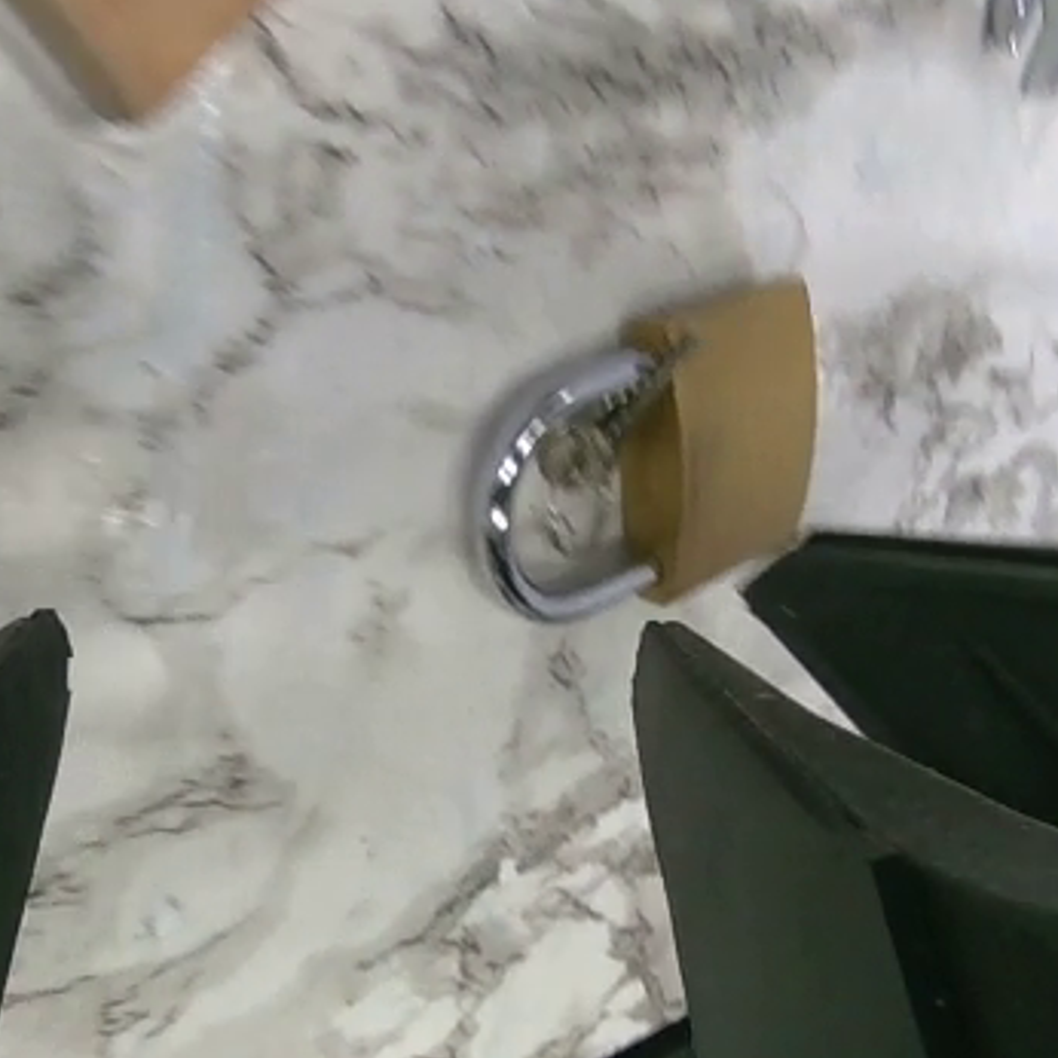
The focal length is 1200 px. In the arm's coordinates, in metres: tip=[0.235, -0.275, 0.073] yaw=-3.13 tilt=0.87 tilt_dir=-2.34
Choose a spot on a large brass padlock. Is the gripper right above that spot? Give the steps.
Large brass padlock: pixel (695, 408)
Where the gripper would land: (118, 531)
Gap right in the picture ≈ 0.126 m
Gap up in the picture ≈ 0.005 m
Picture right, in the arm's axes = (cos(yaw), sin(yaw)) = (cos(-3.13), sin(-3.13)) = (-1.000, -0.012)
Picture up, in the arm's axes = (-sin(yaw), cos(yaw)) = (0.012, -1.000)
Move = gap right · picture right + gap up · picture up = 0.126 · (-1.000, -0.012) + 0.005 · (0.012, -1.000) = (-0.126, -0.007) m
Target = tip + move = (0.235, -0.275) + (-0.126, -0.007) = (0.109, -0.282) m
Distance to move = √((-0.126)² + (-0.007)²) = 0.126 m
Lined up (within 0.02 m)? 0.126 ≥ 0.02, so no
